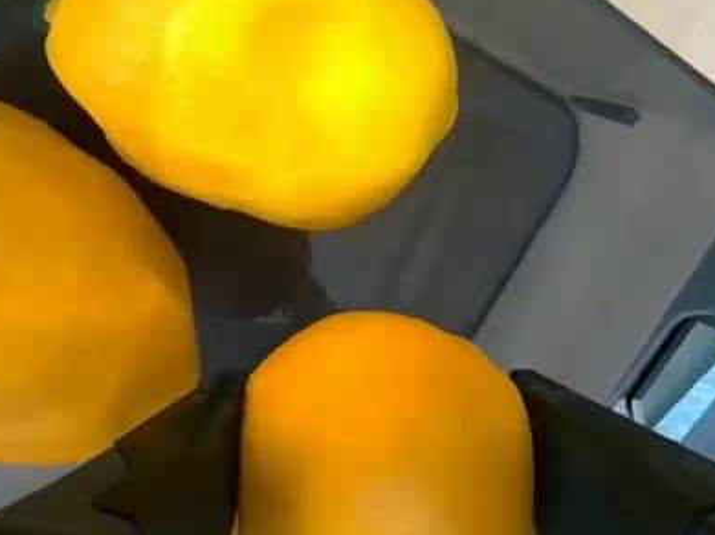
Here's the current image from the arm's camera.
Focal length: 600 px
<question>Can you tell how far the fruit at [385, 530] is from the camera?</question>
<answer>8.0 cm</answer>
